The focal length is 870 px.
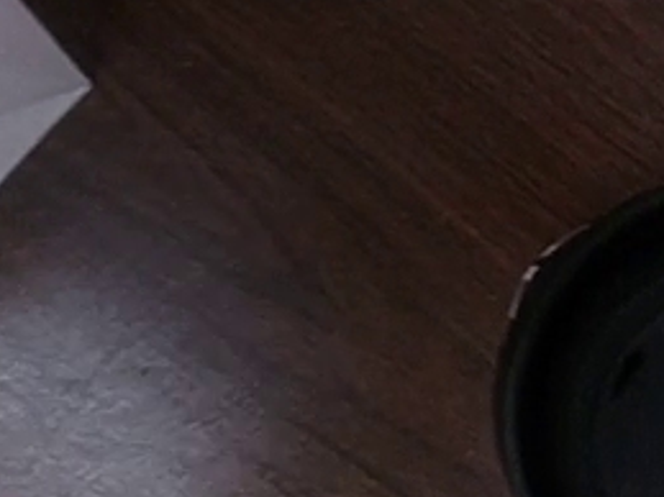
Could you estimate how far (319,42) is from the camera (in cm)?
26.2

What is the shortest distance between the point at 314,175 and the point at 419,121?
0.04 metres

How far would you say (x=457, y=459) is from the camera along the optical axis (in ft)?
0.88

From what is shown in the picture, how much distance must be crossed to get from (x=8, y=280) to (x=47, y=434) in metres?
0.05

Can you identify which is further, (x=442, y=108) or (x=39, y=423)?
(x=39, y=423)

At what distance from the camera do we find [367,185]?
0.26 m

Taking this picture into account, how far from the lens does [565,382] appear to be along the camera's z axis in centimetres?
14.5

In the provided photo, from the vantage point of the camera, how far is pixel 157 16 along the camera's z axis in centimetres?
26.6

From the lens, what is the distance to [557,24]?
25.5 centimetres

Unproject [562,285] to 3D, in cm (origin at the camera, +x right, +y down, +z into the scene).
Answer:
(4.1, 0.7, 15.2)

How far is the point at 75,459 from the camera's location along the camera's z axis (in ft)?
0.92

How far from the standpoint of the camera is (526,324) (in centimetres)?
15.4

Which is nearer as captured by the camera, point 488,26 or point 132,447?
point 488,26

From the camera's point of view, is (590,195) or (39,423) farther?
(39,423)

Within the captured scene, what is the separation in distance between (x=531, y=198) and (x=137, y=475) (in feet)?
0.51

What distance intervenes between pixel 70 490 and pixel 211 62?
15.0 centimetres

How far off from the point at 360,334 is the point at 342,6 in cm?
10.1

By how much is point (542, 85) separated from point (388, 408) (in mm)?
111

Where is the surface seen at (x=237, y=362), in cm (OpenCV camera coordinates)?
(-3.0, 3.6, 27.2)

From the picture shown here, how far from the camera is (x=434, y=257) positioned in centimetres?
26.4

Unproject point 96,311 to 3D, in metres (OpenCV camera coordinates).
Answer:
(-0.076, 0.021, 0.275)
